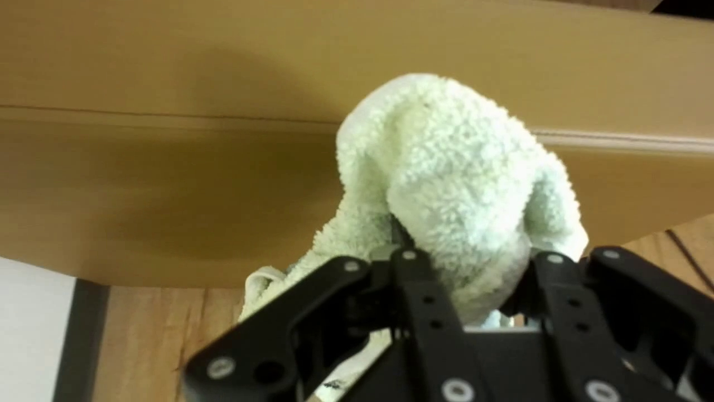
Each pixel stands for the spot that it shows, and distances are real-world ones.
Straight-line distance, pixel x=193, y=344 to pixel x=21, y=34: 618 mm.
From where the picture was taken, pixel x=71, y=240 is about 361 mm away.
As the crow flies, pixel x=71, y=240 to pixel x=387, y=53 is 324 mm.
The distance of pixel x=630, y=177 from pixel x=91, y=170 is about 331 mm.
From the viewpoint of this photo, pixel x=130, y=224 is 324 mm away.
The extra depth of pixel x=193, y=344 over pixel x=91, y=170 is 473 mm.
